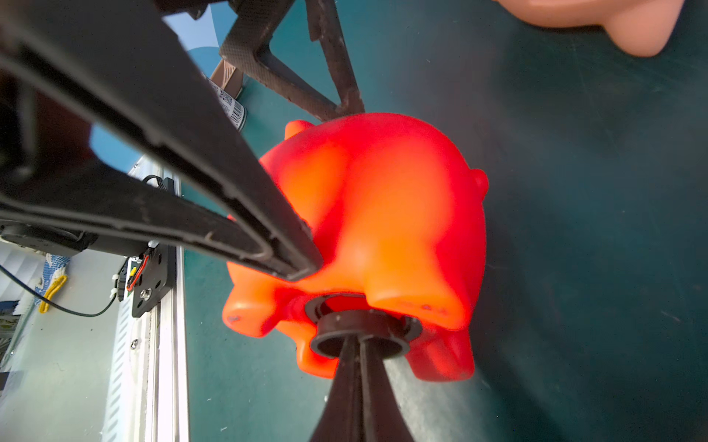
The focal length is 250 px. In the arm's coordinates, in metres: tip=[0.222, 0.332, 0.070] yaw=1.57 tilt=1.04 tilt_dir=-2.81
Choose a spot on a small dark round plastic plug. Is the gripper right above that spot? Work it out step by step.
Small dark round plastic plug: pixel (387, 344)
Where the gripper would land: (405, 353)
Offset right in the image ≈ 0.012 m (measured in the arm's xy plane; from this camera angle, the point appears left of the landing spot)
Offset up in the image ≈ 0.002 m
Image right, in the arm's axes = (cos(yaw), sin(yaw)) = (cos(1.57), sin(1.57)) = (0.001, 1.000)
Image up, in the arm's axes = (-sin(yaw), cos(yaw)) = (-1.000, 0.001)
Move = offset right * image right + offset up * image up = 0.012 * (0.001, 1.000) + 0.002 * (-1.000, 0.001) = (-0.002, 0.012) m
New position = tip + move = (0.222, 0.332) + (-0.002, 0.012) = (0.220, 0.344) m
Length of the move = sqrt((-0.002)^2 + 0.012^2) = 0.012 m
Lined up (within 0.02 m)? 0.012 < 0.02, so yes
